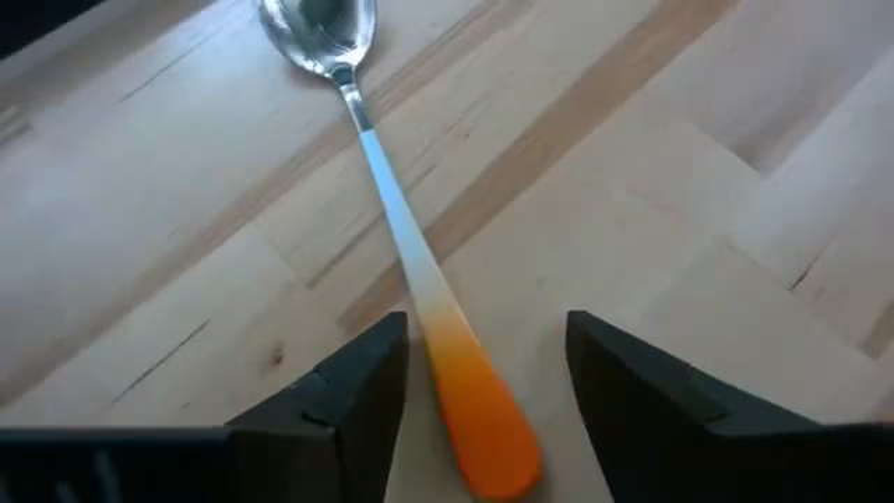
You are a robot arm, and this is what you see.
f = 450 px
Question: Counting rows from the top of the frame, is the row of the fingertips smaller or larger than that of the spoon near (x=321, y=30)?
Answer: larger

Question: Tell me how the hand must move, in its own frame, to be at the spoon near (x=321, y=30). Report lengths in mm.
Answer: left: 43, then up: 70, then forward: 32

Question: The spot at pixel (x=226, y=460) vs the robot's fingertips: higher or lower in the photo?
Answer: lower

